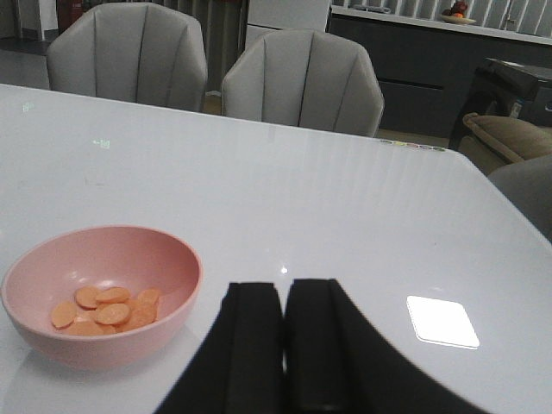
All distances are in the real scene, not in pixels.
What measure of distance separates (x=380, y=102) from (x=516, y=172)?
1.689 feet

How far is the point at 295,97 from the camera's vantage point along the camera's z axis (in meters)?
1.338

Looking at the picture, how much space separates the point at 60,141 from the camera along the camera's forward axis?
0.680 meters

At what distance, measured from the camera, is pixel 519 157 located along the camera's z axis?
1.310 meters

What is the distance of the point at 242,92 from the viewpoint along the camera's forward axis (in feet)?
4.144

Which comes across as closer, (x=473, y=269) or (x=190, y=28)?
(x=473, y=269)

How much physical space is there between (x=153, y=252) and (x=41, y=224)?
16.9 centimetres

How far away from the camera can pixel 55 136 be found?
692 mm

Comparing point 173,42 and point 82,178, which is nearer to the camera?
point 82,178

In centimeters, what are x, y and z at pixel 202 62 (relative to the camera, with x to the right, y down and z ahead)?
(-21.4, -40.4, 127.8)

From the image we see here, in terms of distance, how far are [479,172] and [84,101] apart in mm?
795

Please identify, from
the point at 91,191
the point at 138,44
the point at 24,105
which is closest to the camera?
the point at 91,191

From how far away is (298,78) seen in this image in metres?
1.329

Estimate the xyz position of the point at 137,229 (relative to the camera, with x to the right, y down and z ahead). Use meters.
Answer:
(-0.121, 0.029, 0.380)

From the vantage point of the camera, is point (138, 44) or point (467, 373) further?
point (138, 44)

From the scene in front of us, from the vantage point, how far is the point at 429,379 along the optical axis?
76mm

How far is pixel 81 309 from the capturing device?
1.130 ft

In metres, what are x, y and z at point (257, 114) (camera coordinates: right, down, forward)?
(-0.050, -0.257, 1.314)

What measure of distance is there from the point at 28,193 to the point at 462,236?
553 mm

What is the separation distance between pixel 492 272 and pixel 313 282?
45.2cm

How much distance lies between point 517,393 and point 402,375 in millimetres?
337

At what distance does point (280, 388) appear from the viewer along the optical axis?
8.1cm

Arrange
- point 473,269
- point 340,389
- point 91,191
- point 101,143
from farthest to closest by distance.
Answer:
point 101,143, point 91,191, point 473,269, point 340,389
